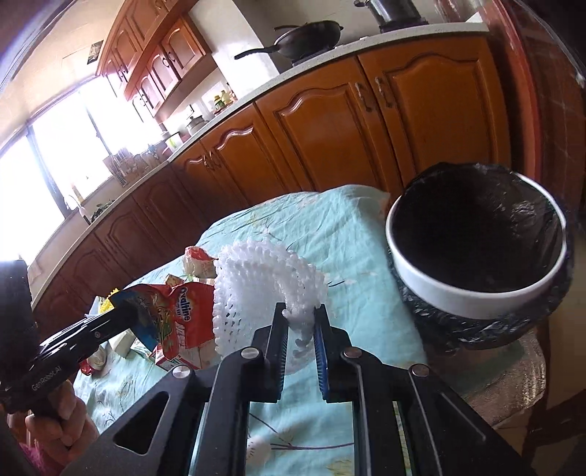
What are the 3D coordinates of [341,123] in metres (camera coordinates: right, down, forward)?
(0.158, -0.460, 0.710)

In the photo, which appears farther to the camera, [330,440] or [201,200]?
[201,200]

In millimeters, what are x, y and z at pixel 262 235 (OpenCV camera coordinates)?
(-61, -27, 395)

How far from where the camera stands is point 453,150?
575mm

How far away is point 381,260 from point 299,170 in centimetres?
81.7

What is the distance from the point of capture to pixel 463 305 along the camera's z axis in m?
0.127

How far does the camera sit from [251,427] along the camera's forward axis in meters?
0.143

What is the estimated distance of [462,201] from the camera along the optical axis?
9.12 inches

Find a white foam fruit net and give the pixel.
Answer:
(256, 282)

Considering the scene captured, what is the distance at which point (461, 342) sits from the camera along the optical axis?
0.133m

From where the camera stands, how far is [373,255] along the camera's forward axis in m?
0.232

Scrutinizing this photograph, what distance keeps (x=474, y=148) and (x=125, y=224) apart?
1.801 meters

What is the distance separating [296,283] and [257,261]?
0.026m

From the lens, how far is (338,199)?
1.171ft

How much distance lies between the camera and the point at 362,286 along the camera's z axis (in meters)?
0.210

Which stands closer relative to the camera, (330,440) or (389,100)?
(330,440)

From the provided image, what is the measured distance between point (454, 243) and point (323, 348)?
0.255 metres

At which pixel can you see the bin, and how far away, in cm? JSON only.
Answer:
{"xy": [457, 293], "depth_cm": 12.6}
